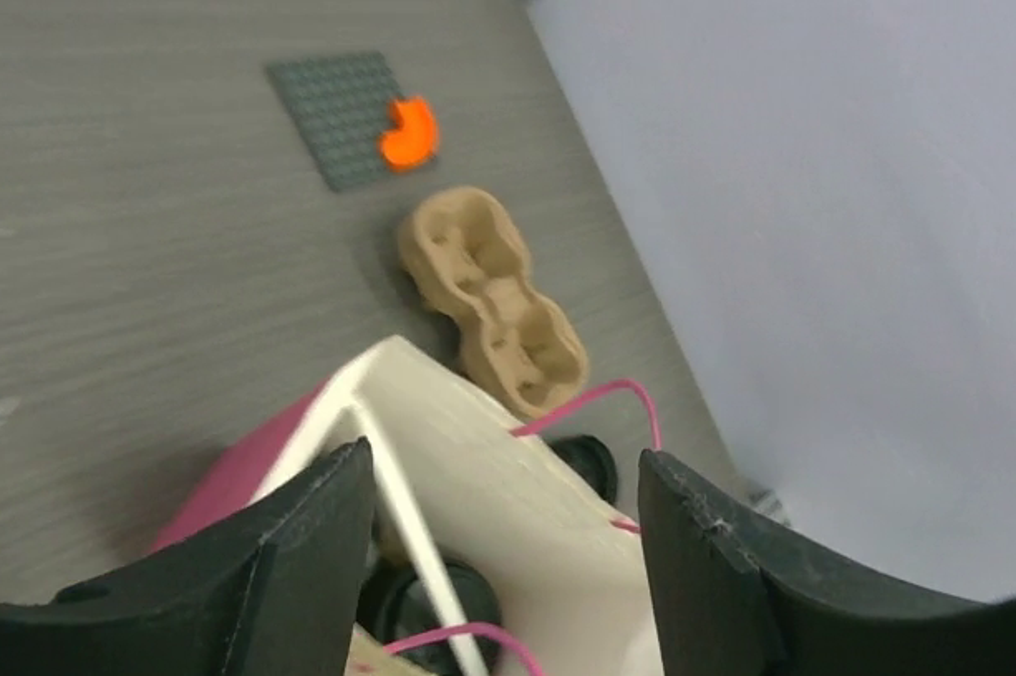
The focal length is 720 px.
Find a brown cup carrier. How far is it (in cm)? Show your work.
Position in the image: (464, 252)
Endpoints: (431, 196), (553, 407)
Span in pixels = √((553 − 431)² + (407 − 196)²) = 244 px
True span ≈ 21.0 cm
Depth = focal length × true span / span in pixels = 720 × 21.0 / 244 = 62.0 cm
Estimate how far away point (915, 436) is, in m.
0.761
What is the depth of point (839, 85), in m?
0.714
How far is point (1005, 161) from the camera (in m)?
0.639
